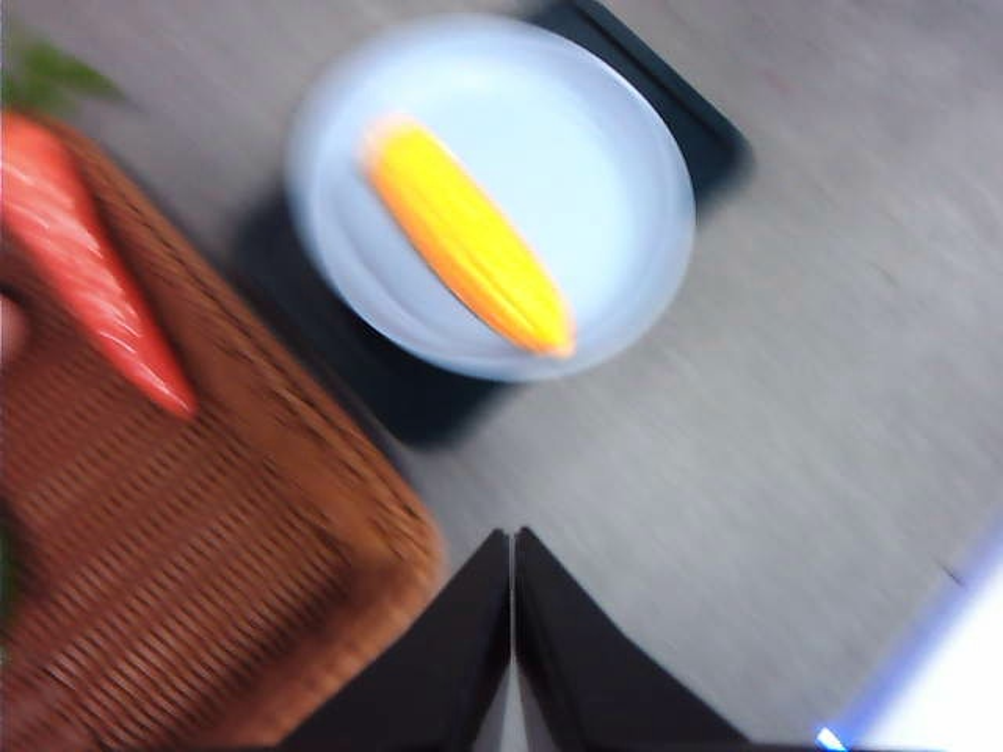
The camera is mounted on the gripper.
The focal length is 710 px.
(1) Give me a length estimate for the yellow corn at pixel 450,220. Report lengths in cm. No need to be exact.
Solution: 17 cm
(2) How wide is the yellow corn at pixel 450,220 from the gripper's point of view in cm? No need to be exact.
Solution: 5 cm
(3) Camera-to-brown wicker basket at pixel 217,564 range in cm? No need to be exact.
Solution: 33 cm
